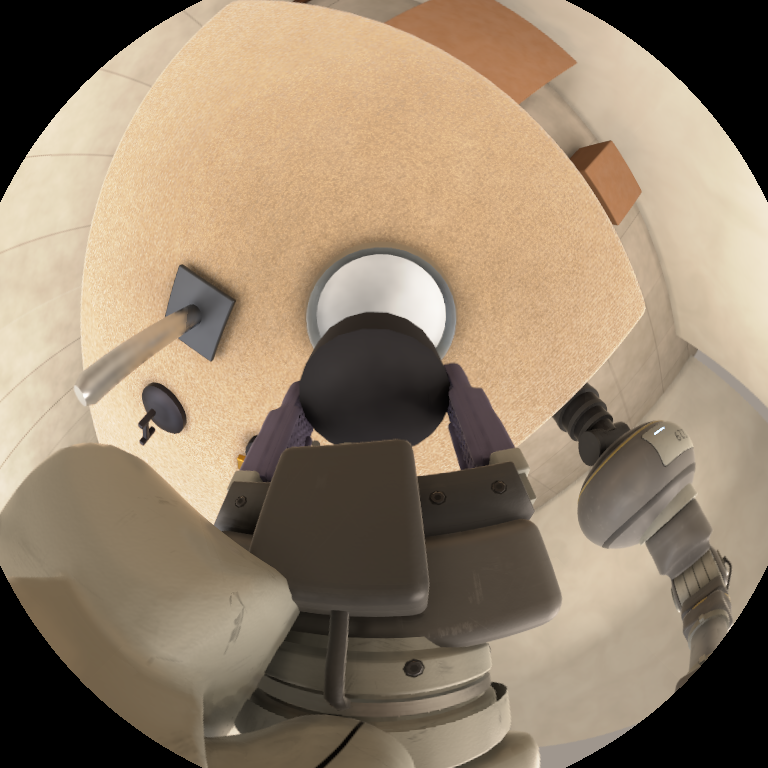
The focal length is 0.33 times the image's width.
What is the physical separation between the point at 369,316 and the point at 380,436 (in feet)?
0.216

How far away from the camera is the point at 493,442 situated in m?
0.089

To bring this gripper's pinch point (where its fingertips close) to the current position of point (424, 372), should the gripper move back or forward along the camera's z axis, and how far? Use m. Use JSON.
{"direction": "back", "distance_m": 0.036}

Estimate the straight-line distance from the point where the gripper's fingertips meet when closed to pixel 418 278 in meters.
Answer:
0.159

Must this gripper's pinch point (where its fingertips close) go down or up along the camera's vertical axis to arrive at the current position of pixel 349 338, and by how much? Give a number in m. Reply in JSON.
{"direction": "up", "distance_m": 0.026}

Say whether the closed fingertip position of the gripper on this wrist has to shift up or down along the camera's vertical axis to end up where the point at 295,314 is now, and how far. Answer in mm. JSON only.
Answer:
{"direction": "up", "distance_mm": 86}

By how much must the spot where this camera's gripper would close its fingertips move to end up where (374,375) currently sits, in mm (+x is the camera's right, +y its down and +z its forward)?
(0, -8, -39)

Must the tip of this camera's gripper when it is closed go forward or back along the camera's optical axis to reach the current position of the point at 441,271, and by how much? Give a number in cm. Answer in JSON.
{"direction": "forward", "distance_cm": 8.7}

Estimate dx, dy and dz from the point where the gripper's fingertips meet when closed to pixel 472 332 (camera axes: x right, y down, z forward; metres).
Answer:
(0.113, -0.067, 0.138)

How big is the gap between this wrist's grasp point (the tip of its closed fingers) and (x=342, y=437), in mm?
36

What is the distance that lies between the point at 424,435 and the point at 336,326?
0.080m

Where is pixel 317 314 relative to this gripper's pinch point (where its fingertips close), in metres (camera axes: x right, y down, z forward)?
(-0.071, -0.083, 0.118)

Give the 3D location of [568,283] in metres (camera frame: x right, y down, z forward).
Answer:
(0.242, -0.132, 0.256)

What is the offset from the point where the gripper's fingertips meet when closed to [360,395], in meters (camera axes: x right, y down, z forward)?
(-0.007, 0.001, -0.034)

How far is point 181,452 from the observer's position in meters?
0.417

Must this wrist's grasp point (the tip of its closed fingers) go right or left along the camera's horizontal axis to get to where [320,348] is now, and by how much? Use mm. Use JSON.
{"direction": "left", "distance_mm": 26}

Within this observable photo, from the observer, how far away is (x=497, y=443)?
8.8cm

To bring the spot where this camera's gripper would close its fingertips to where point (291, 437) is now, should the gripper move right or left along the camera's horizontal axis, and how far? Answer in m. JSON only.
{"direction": "left", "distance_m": 0.041}

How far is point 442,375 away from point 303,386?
0.072 m

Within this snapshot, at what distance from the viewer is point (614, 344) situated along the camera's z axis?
0.299 meters
